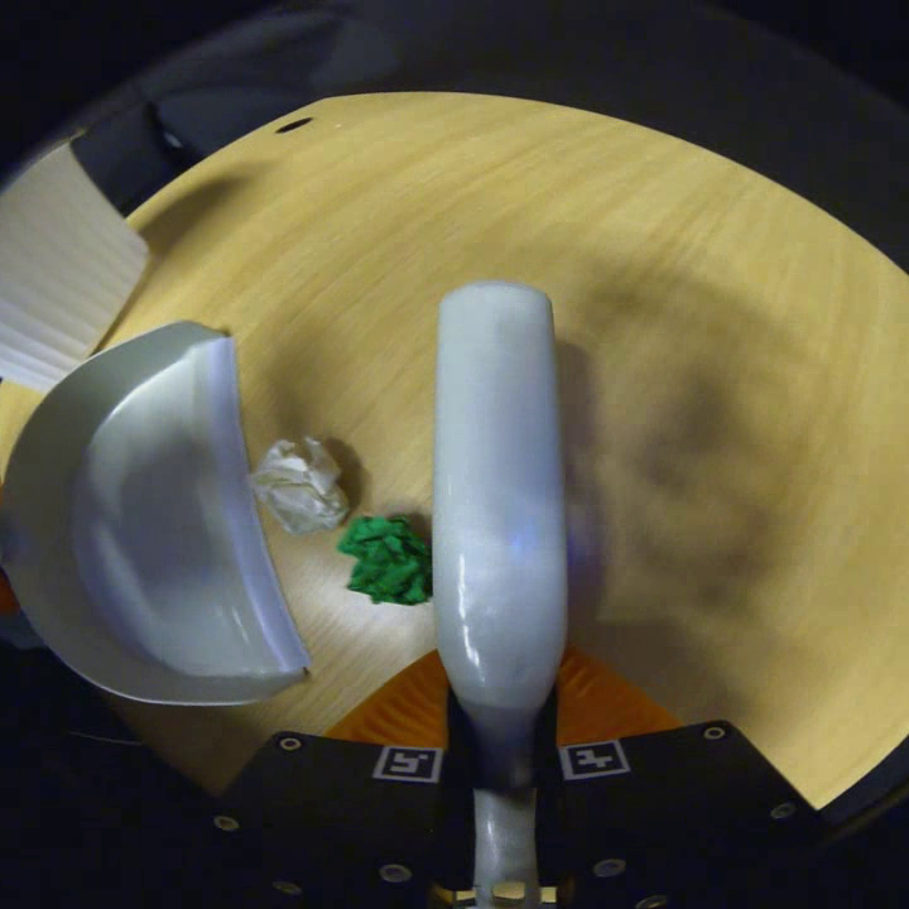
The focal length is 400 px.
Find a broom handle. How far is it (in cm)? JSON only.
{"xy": [498, 480], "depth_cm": 10.0}
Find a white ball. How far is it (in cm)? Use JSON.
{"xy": [301, 484], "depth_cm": 15.4}
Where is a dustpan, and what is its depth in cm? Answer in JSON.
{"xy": [144, 518], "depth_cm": 17.2}
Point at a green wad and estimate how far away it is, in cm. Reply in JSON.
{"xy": [388, 559], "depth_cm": 14.2}
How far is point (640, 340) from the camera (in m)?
0.161
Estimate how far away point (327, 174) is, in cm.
20.4
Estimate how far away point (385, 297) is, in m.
0.175
